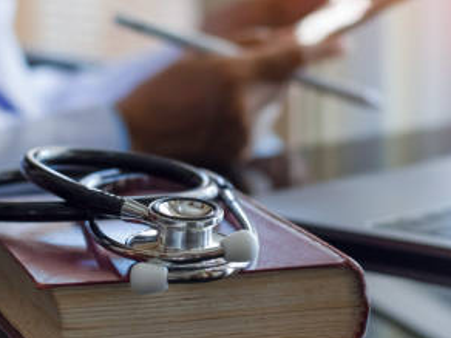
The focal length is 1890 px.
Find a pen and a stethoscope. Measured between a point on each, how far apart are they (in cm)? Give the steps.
Pen: pixel (232, 50), depth: about 136.6 cm
Stethoscope: pixel (98, 199), depth: about 70.8 cm
Difference in the image plane: about 11.1 cm
Depth difference = 136.6 - 70.8 = 65.8 cm
Distance = sqrt(difference in the image plane^2 + depth difference^2) = sqrt(11.1^2 + 65.8^2) = 66.7 cm
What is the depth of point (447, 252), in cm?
89.2
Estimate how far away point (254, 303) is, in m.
0.700
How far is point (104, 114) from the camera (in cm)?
131.2
